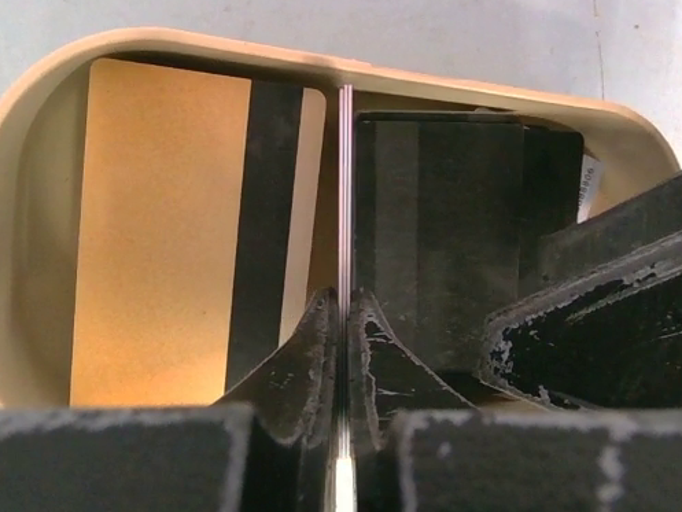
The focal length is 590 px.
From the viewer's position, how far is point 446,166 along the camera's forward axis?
0.559ft

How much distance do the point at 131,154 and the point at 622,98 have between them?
174 mm

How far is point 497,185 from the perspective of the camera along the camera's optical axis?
0.177 metres

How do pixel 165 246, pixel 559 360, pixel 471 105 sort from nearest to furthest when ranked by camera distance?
pixel 559 360, pixel 165 246, pixel 471 105

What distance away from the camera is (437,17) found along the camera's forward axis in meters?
0.186

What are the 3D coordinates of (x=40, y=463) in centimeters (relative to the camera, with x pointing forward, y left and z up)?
(3.3, 1.6, -1.1)

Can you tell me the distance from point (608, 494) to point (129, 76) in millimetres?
128

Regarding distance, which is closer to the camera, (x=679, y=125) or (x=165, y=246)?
(x=165, y=246)

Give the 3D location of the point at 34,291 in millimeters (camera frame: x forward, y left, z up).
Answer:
(136, 70, -8)

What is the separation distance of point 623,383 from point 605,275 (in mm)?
19

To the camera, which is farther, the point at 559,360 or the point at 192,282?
the point at 192,282

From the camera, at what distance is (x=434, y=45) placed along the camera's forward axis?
7.38 inches

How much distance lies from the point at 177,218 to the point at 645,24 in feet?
0.601

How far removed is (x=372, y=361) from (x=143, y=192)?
0.071 meters

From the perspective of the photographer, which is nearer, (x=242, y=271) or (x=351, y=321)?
(x=351, y=321)

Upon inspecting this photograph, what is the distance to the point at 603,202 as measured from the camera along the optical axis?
20.2 centimetres

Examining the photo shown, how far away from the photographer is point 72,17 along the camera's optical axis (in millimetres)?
156

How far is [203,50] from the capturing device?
129 mm

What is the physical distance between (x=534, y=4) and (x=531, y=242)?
0.082 metres

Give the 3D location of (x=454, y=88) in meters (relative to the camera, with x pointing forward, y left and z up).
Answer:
(0.146, -0.029, 0.042)

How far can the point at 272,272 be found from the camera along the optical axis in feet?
0.483

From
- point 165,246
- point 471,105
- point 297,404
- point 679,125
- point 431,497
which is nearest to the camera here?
point 431,497

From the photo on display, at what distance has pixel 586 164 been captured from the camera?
19.2 cm
